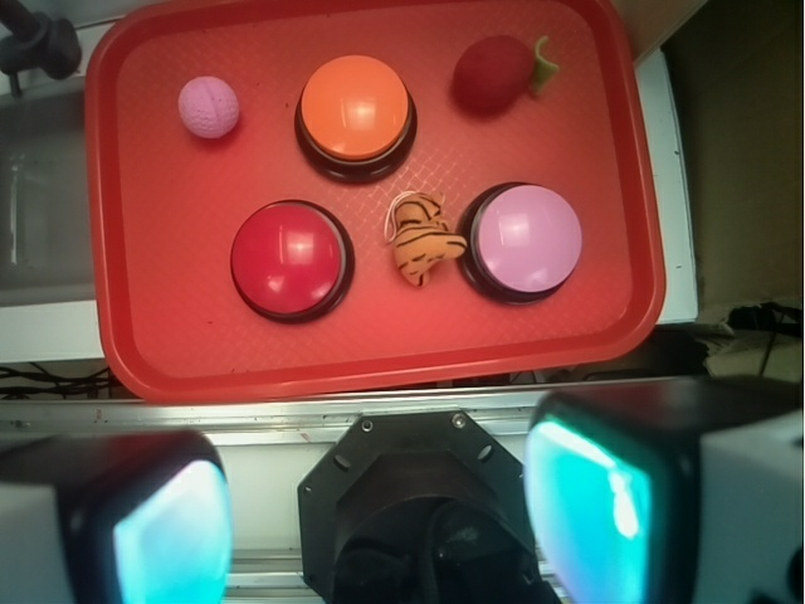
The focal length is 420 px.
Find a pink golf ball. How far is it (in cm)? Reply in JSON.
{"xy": [210, 106], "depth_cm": 28.1}
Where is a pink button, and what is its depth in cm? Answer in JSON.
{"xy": [523, 240], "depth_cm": 28.0}
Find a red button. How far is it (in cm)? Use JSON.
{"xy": [288, 258], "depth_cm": 28.1}
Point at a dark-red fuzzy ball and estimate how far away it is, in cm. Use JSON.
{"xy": [492, 74], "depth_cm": 27.8}
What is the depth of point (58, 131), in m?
0.31
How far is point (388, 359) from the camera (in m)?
0.31
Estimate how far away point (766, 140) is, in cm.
25.2
